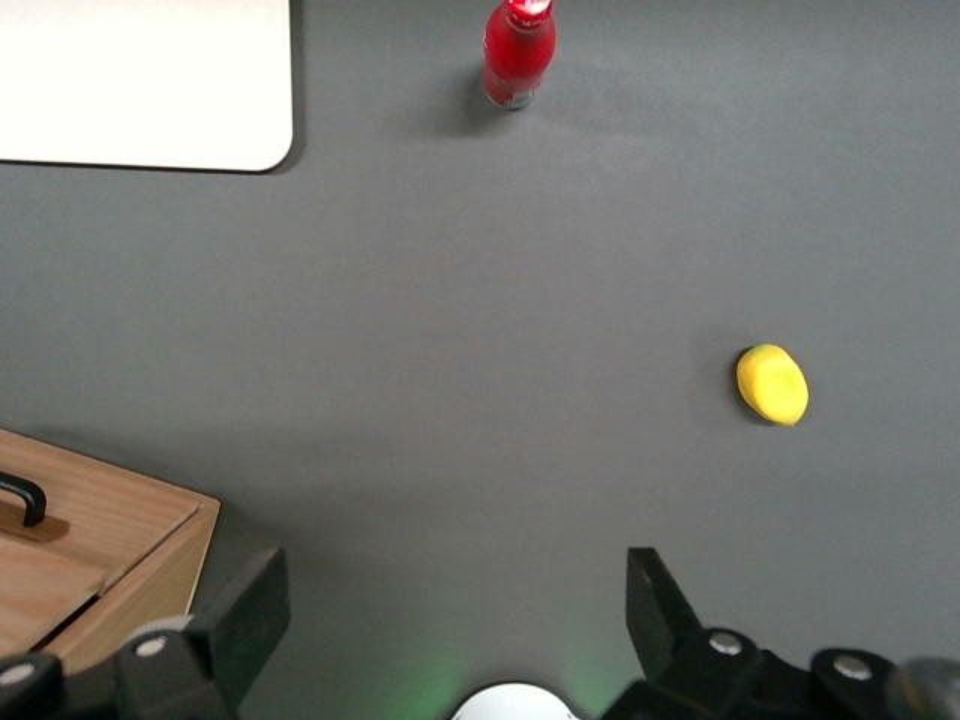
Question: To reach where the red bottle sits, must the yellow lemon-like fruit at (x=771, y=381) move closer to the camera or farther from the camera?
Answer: closer

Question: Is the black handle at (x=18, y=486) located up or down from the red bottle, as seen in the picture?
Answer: down

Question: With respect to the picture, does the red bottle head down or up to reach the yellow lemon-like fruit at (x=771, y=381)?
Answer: down

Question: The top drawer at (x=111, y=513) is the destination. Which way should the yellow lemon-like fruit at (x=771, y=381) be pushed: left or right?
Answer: left

